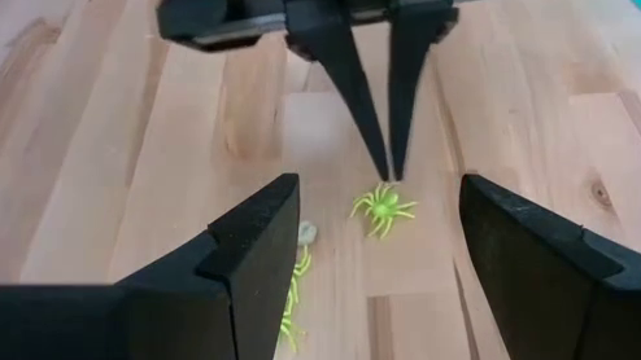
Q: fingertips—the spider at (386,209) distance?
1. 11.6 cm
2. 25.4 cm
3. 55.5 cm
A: 1.
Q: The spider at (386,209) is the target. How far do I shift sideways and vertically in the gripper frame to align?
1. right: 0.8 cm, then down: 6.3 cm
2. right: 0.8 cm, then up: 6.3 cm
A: 1.
